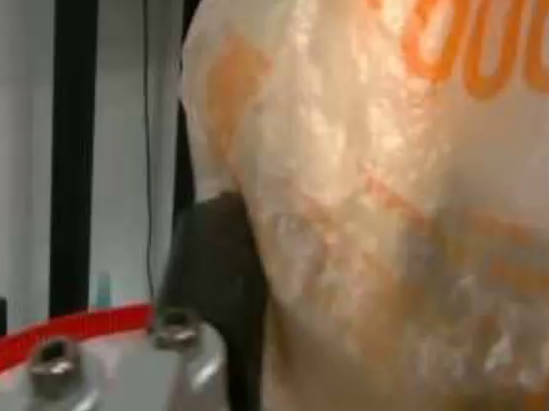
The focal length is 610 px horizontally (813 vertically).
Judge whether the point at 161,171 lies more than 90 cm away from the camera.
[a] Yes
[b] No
a
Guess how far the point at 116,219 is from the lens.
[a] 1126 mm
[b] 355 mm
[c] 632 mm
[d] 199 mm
a
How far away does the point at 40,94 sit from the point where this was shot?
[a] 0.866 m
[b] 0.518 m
a
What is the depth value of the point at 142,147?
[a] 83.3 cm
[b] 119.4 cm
b
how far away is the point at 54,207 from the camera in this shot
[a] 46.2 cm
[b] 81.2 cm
b
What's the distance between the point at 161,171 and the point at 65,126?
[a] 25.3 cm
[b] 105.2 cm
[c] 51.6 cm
c
